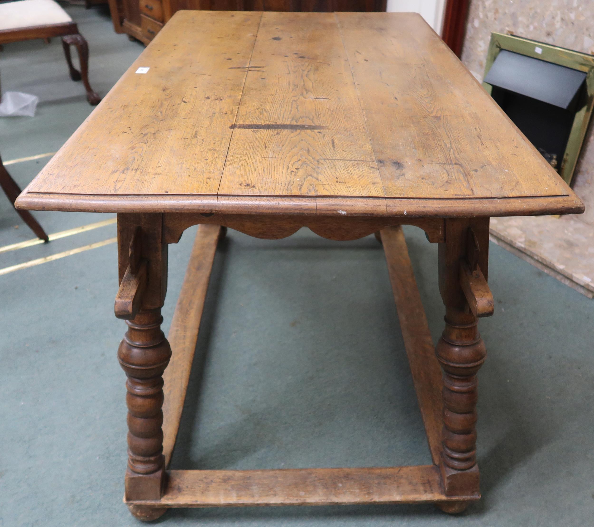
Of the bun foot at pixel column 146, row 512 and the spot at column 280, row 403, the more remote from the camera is the spot at column 280, row 403.
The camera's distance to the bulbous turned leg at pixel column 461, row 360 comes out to 1.82 m.
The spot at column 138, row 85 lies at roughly 2.09 m from the camera.
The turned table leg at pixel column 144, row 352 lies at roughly 1.81 m from the camera.
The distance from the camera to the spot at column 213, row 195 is 1.60 m.
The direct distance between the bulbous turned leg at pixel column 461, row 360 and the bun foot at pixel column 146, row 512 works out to 0.80 m.
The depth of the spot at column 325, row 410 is 2.22 m.
